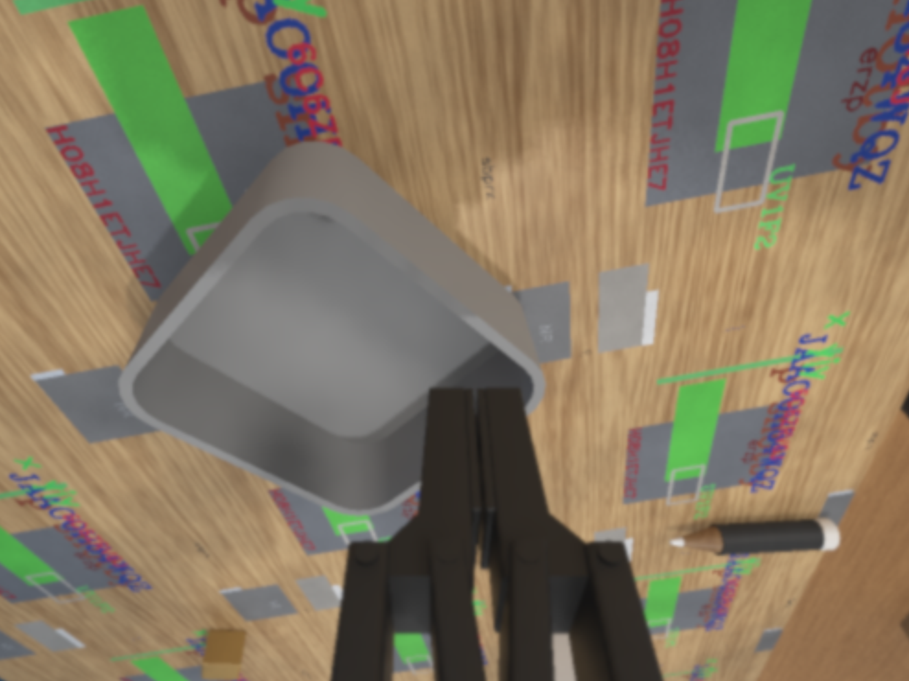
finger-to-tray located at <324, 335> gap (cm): 10.4
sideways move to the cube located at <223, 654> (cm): left by 15.2
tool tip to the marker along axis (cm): 8.8
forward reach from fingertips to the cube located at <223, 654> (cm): 6.0
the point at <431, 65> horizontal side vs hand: left
